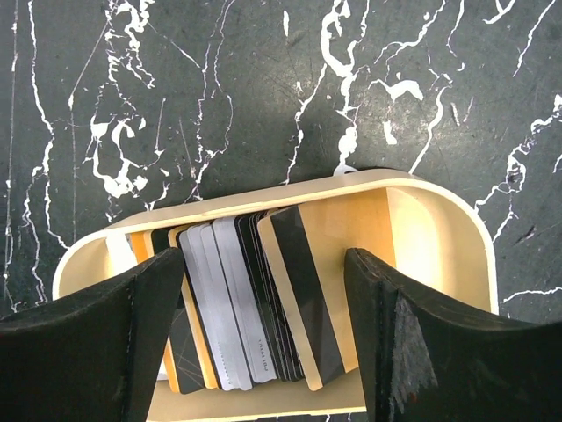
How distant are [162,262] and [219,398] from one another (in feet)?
0.295

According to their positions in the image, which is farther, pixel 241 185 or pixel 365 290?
pixel 241 185

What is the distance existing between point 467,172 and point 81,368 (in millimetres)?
167

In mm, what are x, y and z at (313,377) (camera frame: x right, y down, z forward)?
(14, 74, 155)

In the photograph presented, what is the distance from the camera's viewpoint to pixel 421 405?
7.7 cm

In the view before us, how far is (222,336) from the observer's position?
164 mm

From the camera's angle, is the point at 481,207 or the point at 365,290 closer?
the point at 365,290

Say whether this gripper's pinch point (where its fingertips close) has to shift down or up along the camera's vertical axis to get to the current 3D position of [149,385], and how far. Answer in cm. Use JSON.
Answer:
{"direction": "down", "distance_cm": 3.6}

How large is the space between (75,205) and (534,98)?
0.235m

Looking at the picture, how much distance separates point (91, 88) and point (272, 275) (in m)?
0.131

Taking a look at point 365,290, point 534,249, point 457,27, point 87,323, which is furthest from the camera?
point 534,249

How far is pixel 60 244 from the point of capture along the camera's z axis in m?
0.198

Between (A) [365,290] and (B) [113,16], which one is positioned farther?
(B) [113,16]

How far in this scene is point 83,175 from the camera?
7.29 inches

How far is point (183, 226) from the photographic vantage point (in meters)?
0.152

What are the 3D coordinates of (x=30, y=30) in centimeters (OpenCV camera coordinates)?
(-12.4, -9.1, 16.8)

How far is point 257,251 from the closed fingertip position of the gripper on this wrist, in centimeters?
0.2

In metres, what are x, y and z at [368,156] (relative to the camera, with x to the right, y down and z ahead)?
(0.042, -0.028, 0.166)

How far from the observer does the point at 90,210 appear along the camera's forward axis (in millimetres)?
190

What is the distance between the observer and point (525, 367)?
48 mm

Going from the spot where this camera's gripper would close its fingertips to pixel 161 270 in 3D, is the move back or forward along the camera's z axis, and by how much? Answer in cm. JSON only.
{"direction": "back", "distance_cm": 3.1}

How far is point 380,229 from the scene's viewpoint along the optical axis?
0.149 m

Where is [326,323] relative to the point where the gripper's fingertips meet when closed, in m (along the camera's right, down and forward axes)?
(0.028, 0.031, 0.002)

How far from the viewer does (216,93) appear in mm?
166

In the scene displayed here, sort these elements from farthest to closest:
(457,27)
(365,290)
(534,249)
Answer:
(534,249), (457,27), (365,290)

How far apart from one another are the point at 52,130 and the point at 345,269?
16.6cm

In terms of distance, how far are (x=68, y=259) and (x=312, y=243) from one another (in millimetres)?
106
